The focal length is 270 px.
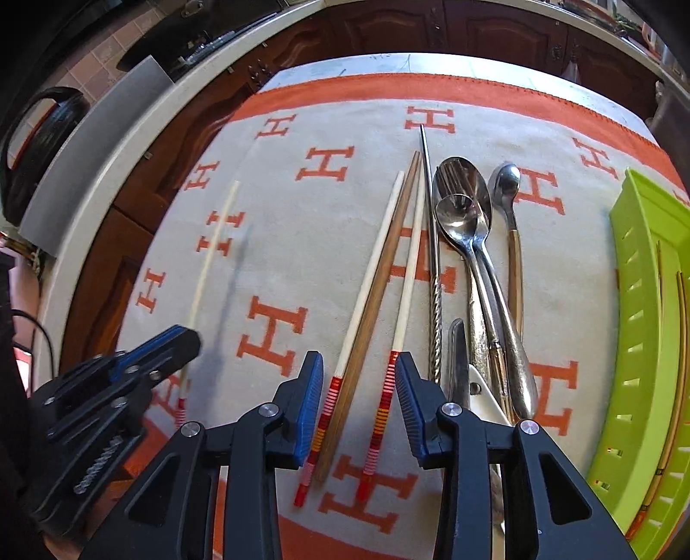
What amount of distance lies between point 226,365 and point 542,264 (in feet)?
0.739

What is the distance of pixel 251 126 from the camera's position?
26.9cm

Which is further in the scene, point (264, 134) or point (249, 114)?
point (249, 114)

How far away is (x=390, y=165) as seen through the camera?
19.0cm

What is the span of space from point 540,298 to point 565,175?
0.122 m

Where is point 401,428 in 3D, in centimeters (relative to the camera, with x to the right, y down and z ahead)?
(2.4, 7.2, 13.0)

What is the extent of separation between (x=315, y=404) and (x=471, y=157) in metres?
0.204

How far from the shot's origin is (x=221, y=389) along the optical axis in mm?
163

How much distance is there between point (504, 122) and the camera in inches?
7.17

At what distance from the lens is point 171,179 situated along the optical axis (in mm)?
327

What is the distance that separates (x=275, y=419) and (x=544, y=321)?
149mm

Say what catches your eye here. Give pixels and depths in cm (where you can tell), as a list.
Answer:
- brown chopstick (390, 258): 16.3 cm
- twisted metal chopstick (433, 241): 15.6 cm
- lime-green slotted tray (647, 301)
- white ceramic spoon (483, 387): 11.7 cm

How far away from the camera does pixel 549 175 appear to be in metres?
0.156

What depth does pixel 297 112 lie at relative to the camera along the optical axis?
254 millimetres

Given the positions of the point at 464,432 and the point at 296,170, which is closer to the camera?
the point at 464,432

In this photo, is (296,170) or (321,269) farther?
(296,170)

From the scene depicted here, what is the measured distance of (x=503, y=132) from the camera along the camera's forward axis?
178 millimetres

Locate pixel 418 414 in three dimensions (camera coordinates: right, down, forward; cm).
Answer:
(2.0, 3.8, 7.8)
